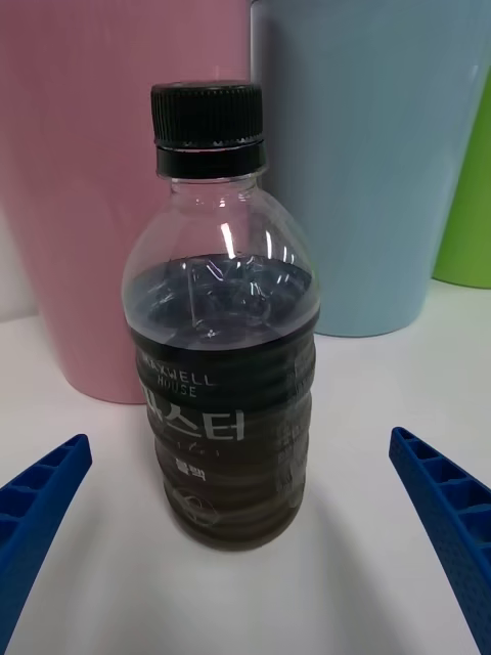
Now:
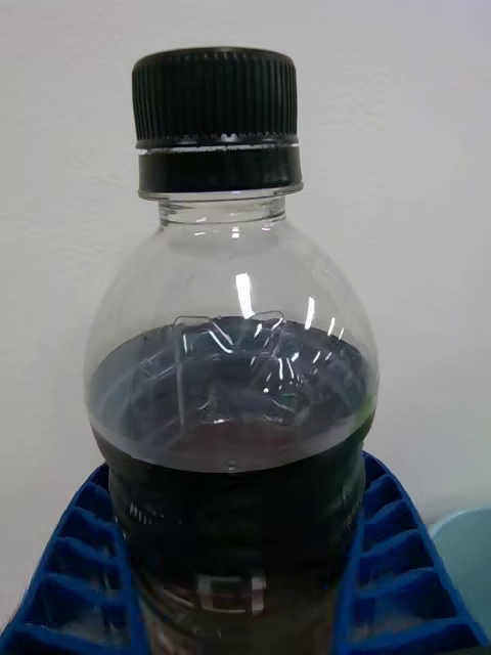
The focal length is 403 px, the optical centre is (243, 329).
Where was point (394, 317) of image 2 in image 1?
out of view
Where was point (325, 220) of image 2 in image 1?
out of view
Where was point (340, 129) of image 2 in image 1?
out of view
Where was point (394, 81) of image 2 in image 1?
out of view
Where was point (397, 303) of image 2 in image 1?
out of view
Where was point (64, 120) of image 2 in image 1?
out of view
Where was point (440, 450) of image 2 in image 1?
out of view
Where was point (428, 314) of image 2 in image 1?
out of view
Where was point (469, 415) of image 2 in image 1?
out of view
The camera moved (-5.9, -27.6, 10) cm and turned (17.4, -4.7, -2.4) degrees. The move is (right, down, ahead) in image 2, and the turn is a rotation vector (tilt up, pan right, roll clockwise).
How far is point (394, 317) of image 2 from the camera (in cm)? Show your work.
In image 1: out of view, so can't triangulate
Depth ≈ 22.3 cm
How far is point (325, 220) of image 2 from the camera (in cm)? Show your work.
In image 1: out of view, so can't triangulate
Depth ≈ 20.9 cm
